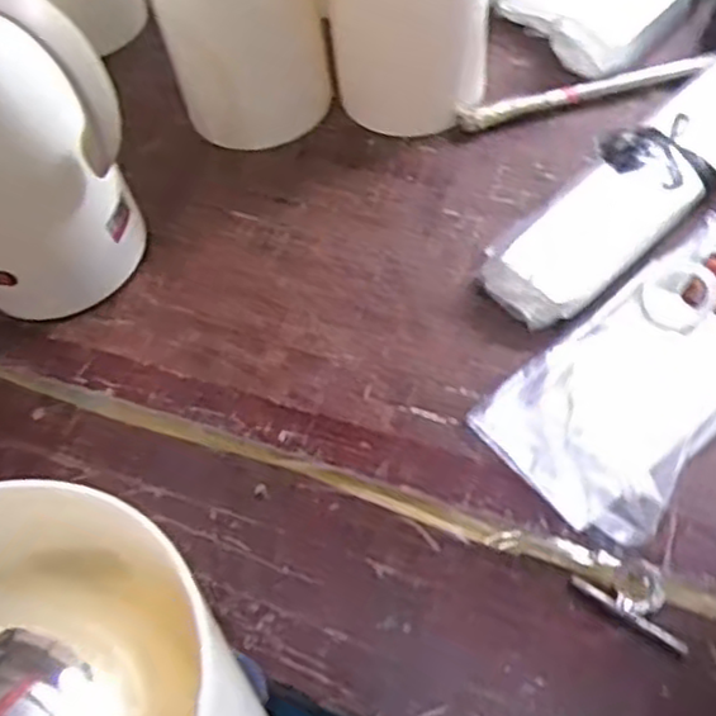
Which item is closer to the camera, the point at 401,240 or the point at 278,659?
the point at 278,659

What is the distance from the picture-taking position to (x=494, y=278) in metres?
0.608

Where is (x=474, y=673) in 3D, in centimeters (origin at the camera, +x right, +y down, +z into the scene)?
(6.8, 17.9, 51.5)

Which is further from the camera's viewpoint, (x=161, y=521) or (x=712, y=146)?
(x=712, y=146)

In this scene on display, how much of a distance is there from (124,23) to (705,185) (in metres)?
0.536

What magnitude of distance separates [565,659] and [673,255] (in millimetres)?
296

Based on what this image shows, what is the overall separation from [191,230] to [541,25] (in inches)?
14.59

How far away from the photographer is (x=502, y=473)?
57.4 cm

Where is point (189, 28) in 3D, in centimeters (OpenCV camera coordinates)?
(-12.9, -25.2, 61.8)

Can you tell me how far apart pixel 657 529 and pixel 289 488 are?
0.234 m

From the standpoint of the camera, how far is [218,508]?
568 mm

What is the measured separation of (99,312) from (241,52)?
23.3cm

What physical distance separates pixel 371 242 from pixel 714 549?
323 millimetres

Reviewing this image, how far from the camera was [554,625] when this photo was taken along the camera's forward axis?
0.524 meters

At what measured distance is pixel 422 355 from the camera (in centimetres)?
61.5

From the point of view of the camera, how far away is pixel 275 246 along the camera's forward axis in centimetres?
66.6

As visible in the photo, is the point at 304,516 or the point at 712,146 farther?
the point at 712,146

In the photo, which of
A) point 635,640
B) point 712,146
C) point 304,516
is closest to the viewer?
point 635,640

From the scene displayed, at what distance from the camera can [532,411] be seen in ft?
1.899

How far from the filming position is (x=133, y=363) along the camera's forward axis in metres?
0.612

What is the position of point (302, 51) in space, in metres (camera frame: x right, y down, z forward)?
(-0.047, -0.258, 0.680)

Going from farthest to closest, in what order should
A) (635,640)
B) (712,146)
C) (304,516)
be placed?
(712,146) > (304,516) > (635,640)

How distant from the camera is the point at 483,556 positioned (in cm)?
54.8
